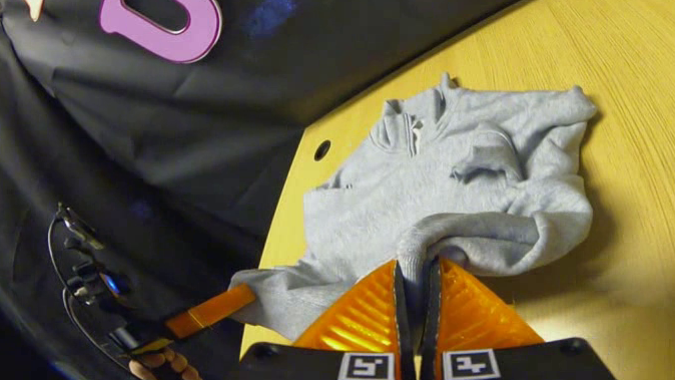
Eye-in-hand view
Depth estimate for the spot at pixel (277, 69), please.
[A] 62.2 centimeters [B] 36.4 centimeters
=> [A] 62.2 centimeters
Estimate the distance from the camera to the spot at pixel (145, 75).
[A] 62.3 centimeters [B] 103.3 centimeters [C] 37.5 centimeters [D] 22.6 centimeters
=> [A] 62.3 centimeters
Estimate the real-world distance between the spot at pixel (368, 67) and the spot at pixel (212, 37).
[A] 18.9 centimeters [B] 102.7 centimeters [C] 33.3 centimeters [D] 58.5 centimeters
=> [C] 33.3 centimeters
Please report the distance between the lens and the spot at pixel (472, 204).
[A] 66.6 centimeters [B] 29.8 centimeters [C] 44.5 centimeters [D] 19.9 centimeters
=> [B] 29.8 centimeters
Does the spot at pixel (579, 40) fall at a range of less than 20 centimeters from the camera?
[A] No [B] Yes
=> [A] No
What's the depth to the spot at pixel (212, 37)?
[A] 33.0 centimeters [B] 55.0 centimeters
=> [B] 55.0 centimeters
